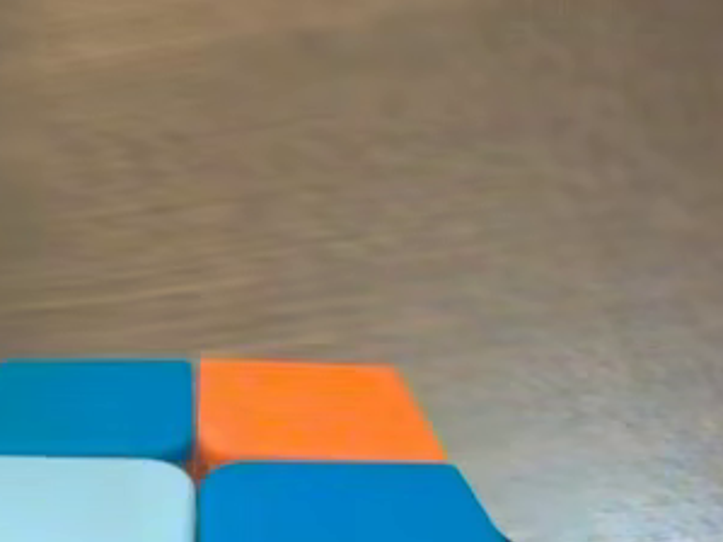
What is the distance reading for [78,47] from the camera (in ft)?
0.756

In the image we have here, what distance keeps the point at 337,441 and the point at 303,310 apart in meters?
0.159

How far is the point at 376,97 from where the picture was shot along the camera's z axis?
0.245 metres

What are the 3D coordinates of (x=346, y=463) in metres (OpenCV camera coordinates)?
(-0.002, 0.019, 0.081)

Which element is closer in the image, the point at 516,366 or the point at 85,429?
the point at 85,429

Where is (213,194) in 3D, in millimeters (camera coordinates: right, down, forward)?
(-46, -23, 238)

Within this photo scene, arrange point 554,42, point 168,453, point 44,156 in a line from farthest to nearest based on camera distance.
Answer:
1. point 554,42
2. point 44,156
3. point 168,453

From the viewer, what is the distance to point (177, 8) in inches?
9.23

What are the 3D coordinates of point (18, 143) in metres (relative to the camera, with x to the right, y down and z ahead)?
(-0.107, -0.040, 0.229)

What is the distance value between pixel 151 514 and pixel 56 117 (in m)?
0.191

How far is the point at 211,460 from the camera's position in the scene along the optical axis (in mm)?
80

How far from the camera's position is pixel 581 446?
0.844ft

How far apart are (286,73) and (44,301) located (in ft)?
0.339

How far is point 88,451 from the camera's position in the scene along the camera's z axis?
0.253 feet

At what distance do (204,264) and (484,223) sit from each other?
0.086 meters

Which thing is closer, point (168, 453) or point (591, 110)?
point (168, 453)

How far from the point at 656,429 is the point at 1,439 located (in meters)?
0.223

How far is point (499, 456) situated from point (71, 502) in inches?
7.83

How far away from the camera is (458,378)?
251mm

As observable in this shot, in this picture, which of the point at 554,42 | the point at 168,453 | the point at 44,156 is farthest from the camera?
the point at 554,42

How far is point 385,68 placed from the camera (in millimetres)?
245

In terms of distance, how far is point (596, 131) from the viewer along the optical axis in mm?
255

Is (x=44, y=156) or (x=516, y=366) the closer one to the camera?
(x=44, y=156)
